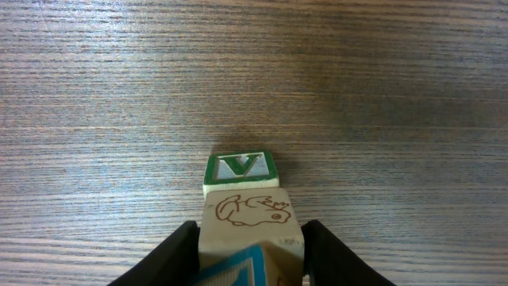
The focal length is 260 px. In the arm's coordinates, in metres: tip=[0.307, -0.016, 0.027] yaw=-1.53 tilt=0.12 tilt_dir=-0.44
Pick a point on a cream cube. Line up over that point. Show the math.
Cream cube: at (250, 221)
Going straight down, the gripper lands at: (248, 181)
Error right in the image ≈ -0.002 m
Error up in the image ≈ 0.012 m (measured in the arm's xy plane; from this camera angle, the point appears below the landing spot)
Image right, in the arm's axes = (cos(yaw), sin(yaw)) = (cos(-1.53), sin(-1.53)) = (0.041, -0.999)
Image up, in the arm's axes = (-sin(yaw), cos(yaw)) = (0.999, 0.041)
Move = error right × image right + error up × image up = -0.002 × (0.041, -0.999) + 0.012 × (0.999, 0.041) = (0.012, 0.002) m
New position = tip + move = (0.307, -0.016) + (0.012, 0.002) = (0.319, -0.014) m
Distance to move = √(0.012² + 0.002²) = 0.012 m
Lined up before moving (within 0.02 m)? 0.012 < 0.02, so yes
